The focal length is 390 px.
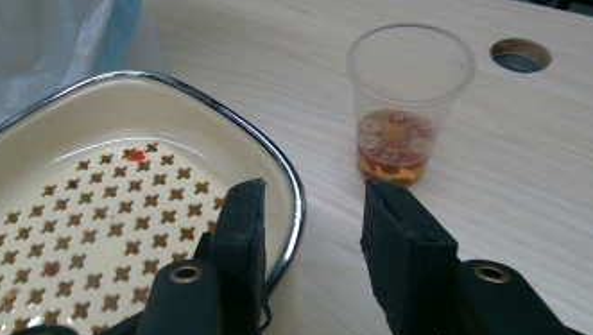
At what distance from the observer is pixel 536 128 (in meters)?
0.304

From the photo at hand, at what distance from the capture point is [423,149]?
248 millimetres

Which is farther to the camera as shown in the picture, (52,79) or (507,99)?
(507,99)

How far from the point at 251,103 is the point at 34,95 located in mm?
166

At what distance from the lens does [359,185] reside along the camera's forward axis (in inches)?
11.18

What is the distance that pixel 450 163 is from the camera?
11.38 inches

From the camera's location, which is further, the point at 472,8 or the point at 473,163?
the point at 472,8

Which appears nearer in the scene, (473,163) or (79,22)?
(79,22)

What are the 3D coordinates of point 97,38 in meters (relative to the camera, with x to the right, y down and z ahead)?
(-0.123, -0.079, 0.237)

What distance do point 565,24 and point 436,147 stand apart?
206 mm

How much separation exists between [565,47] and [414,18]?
0.135 m

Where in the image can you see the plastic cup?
(411,95)

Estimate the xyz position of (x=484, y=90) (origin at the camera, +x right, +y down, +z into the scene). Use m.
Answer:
(0.157, -0.064, 0.334)

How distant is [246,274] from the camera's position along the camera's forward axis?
7.2cm

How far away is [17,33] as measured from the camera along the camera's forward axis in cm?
21.0

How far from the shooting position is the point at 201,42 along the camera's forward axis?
1.343ft

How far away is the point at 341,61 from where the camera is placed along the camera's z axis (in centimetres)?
37.0

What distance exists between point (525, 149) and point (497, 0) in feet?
0.657
